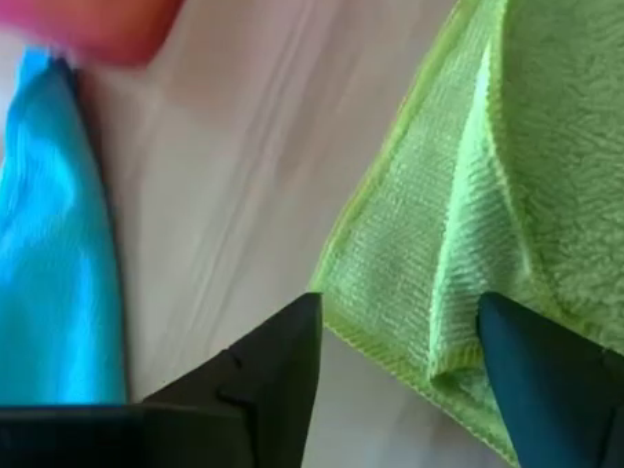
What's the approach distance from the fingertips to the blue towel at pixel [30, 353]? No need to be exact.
5 centimetres
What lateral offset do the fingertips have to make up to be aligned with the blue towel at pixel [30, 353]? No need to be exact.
left 14 centimetres
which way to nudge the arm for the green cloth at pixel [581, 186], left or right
right
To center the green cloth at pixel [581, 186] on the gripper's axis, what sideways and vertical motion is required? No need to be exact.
right 4 centimetres; up 3 centimetres
